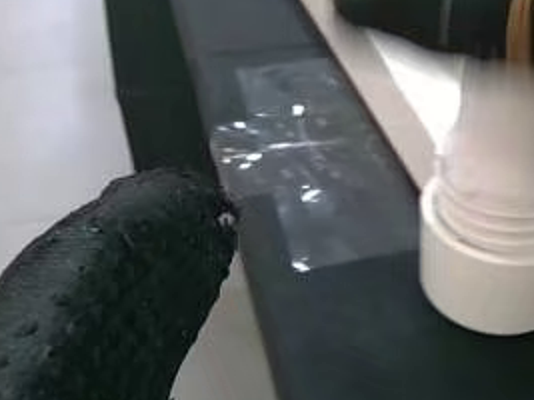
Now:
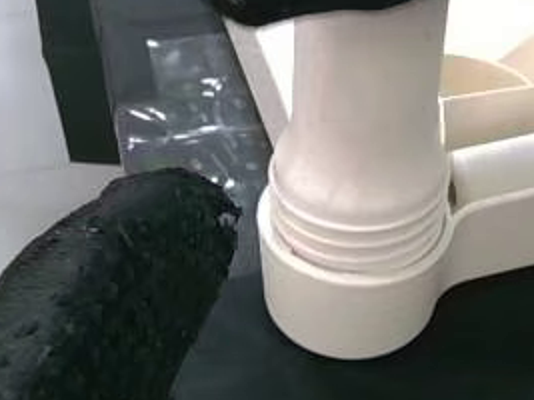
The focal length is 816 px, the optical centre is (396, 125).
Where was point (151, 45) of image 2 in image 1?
[241, 71]
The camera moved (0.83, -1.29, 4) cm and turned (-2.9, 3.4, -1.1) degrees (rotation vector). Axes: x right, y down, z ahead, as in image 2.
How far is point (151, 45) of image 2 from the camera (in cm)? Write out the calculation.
In image 1: (241, 71)
Lens distortion: small
Corrected for the turn = (241, 71) rotated by (2.9, -3.4, 1.1) degrees = (191, 25)
Shift in x = 191 - 151 = 40 px
Pixels from centre = 191 - 396 = -205 px
Depth = (focal length * move right - pixels from centre * move ahead) / shift = (816 * 0.83 - (-205) * 4) / 40 = (677.28 - (-820)) / 40 = 1497.28 / 40 = 37.4 cm
